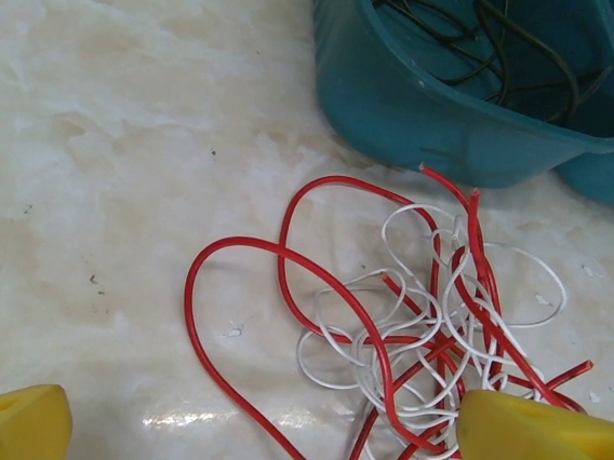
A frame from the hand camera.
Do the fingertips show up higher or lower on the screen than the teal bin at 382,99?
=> In the photo, the fingertips appear lower than the teal bin at 382,99.
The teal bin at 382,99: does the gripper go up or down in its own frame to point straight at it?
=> You'd move up.
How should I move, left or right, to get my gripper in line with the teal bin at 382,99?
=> For the teal bin at 382,99, it's right.
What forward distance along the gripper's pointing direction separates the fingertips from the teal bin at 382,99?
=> 12.5 cm more.
